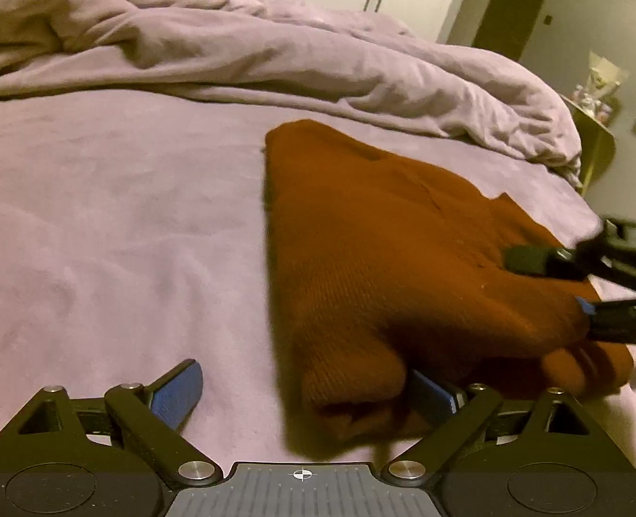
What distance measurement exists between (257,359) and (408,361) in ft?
0.252

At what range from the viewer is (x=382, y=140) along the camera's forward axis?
449 millimetres

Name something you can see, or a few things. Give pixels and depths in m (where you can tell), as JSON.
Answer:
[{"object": "rust-red knitted garment", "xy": [372, 251]}, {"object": "small side table", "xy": [594, 126]}, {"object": "purple bed sheet", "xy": [86, 227], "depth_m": 0.205}, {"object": "rumpled purple duvet", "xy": [253, 51], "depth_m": 0.420}]

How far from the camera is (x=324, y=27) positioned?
22.28 inches

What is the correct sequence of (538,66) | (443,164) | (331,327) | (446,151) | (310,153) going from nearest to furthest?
(331,327)
(310,153)
(443,164)
(446,151)
(538,66)

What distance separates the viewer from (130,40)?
382 millimetres

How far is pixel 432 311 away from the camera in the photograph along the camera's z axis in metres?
0.123

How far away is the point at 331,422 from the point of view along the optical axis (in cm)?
12.8

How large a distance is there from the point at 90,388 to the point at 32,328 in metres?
0.052

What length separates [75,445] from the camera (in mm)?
56

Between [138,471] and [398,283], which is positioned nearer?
[138,471]

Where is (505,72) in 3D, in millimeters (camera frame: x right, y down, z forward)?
(405, -405, 620)

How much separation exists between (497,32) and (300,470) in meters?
4.056

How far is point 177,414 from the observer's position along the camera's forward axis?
112 mm

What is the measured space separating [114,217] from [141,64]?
309 mm

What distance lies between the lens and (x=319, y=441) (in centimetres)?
14.5

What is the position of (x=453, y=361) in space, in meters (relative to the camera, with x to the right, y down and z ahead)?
(0.054, 0.040, 0.129)
